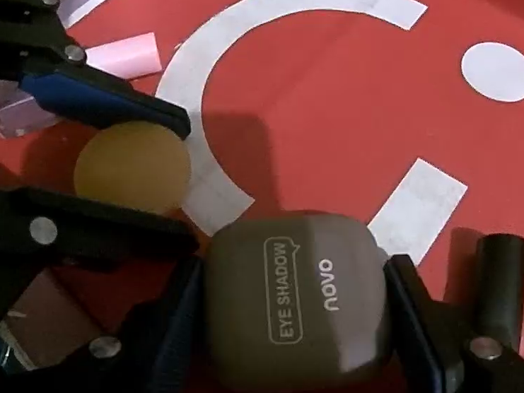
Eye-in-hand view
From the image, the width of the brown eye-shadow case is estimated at 4.7 centimeters.
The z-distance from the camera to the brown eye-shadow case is 10.2 centimeters.
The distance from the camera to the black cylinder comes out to 10.5 centimeters.
